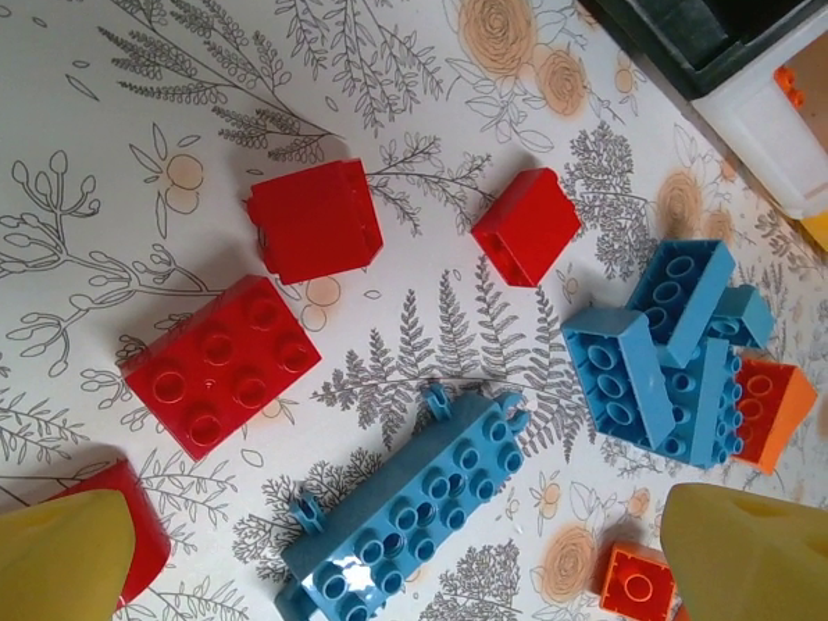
Counting the long blue lego at (357,552) and the long blue brick at (610,346), how many lie further left in the image than the long blue brick at (610,346): none or one?
one
Suppose someone rolled the long blue brick at (610,346) directly at the long blue lego at (357,552). Would it head toward the right or left of the photo?
left
